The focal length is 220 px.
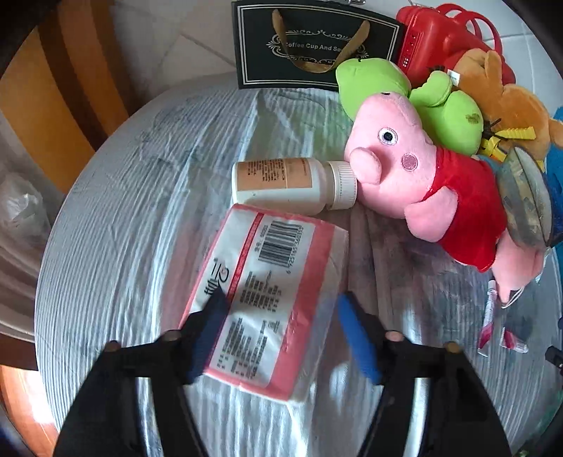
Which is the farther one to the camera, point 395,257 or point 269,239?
point 395,257

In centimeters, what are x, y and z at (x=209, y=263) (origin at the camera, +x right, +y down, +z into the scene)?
(-4.4, 1.6, 13.0)

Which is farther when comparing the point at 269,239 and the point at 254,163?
the point at 254,163

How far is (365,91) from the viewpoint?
0.19 metres

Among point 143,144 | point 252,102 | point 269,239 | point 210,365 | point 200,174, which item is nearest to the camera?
point 210,365

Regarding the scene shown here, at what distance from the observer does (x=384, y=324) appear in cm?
15.4

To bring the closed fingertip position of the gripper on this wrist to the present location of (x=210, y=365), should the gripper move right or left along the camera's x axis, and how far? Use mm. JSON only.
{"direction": "left", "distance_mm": 39}

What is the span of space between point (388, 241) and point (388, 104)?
0.12 m

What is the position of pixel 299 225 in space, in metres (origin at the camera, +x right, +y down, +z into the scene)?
(0.012, -0.007, 0.137)

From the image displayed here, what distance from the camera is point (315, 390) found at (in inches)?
5.19

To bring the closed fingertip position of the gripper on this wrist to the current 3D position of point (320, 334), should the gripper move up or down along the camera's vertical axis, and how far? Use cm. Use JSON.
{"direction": "down", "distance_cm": 1.9}

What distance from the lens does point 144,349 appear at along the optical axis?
0.204 ft

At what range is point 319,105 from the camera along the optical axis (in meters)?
0.29

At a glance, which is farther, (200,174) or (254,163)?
(200,174)

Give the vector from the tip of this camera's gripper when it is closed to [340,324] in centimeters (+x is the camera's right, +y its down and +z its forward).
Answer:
(4.7, 3.4, 2.5)

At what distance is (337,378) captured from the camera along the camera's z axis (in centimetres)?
13.6

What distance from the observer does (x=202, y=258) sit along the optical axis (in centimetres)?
18.0

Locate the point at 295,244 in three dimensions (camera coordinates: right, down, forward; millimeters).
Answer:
(9, 4, 130)

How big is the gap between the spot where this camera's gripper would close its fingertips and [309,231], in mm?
43

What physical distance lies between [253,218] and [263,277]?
0.04 metres

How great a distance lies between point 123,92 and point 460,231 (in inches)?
23.45

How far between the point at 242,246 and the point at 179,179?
0.479 feet

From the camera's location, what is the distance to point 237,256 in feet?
0.42

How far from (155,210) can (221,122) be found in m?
0.16

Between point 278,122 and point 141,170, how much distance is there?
195mm

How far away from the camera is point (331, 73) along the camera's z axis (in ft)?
0.92

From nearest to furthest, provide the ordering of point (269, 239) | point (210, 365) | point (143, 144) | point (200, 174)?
1. point (210, 365)
2. point (269, 239)
3. point (200, 174)
4. point (143, 144)
